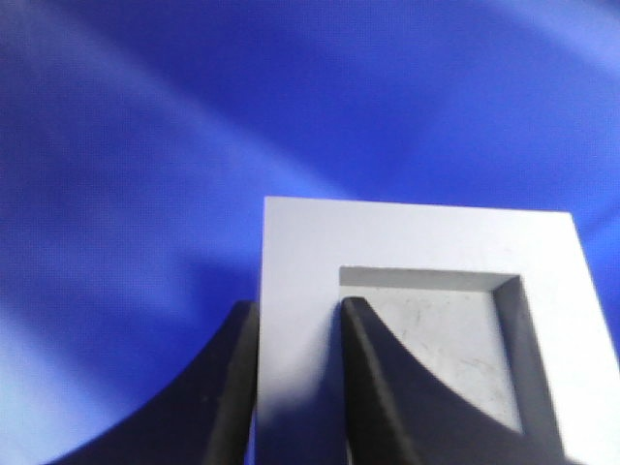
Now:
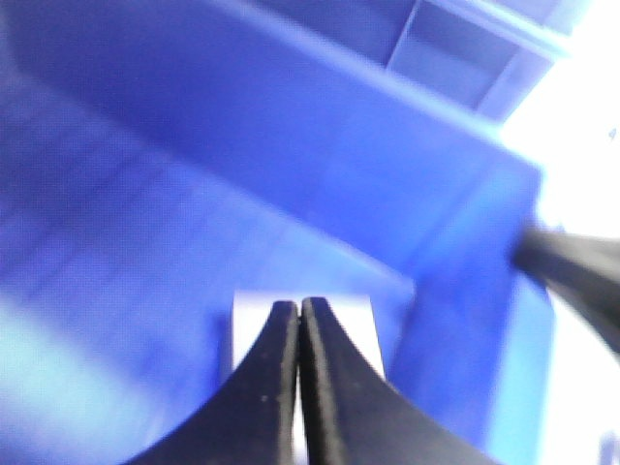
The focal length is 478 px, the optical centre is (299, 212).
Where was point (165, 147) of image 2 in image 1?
[189, 92]
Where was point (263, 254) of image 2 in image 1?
hidden
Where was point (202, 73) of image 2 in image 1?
out of view
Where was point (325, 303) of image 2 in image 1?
on the gripper
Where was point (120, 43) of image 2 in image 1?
out of view
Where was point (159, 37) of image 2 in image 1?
out of view
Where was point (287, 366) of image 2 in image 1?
on the gripper
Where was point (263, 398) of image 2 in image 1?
on the gripper
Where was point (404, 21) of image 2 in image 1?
out of view
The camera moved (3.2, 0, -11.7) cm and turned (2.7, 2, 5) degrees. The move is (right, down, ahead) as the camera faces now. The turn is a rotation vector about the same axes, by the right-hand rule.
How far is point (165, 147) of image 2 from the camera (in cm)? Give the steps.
Match in image 1: (189, 92)
Lens distortion: small
Corrected for the turn = (189, 92) rotated by (-2.7, -2, -5) degrees = (163, 125)
Disparity in y = 125 - 147 = -22 px
Pixels from centre = 125 - 212 = -87 px
Depth = (focal length · move down - pixels from centre · move ahead) / disparity = (478 · 0 - (-87) · (-11.7)) / (-22) = (0 - 1017.9) / (-22) = -1017.9 / (-22) = 46.3 cm
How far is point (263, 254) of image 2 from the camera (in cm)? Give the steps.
Match in image 1: hidden, so can't triangulate
Depth ≈ 41.3 cm
